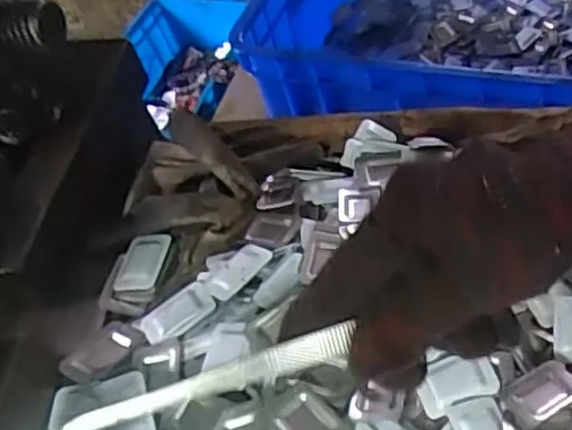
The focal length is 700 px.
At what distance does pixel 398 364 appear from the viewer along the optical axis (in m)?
0.29

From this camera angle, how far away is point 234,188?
44.6 cm

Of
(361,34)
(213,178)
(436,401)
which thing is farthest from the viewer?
(361,34)

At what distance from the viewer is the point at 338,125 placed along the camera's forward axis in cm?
50.6

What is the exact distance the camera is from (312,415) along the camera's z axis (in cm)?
34.6

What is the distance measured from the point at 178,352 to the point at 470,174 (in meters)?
0.20

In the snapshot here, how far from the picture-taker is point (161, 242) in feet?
1.47

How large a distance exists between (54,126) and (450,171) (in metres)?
0.30

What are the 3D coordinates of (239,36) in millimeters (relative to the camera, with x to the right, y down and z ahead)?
(-42, -171, 685)

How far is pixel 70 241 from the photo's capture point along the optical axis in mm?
482

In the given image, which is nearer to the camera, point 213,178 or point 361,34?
point 213,178

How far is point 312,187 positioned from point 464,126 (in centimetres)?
11.5

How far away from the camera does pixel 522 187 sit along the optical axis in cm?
28.0

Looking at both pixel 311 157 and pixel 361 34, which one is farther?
pixel 361 34

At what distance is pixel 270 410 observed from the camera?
35.4cm

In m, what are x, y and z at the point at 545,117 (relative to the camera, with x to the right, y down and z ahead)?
(0.182, -0.069, 0.465)

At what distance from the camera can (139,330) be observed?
42.0 centimetres

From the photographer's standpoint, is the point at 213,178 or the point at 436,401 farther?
the point at 213,178

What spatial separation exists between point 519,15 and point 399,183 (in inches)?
23.71

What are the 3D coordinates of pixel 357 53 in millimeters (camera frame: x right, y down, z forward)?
(84, -187, 803)

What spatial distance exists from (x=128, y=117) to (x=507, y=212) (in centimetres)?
33.2

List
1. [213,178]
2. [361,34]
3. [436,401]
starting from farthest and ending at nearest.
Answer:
[361,34] → [213,178] → [436,401]

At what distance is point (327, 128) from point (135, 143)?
0.14 m
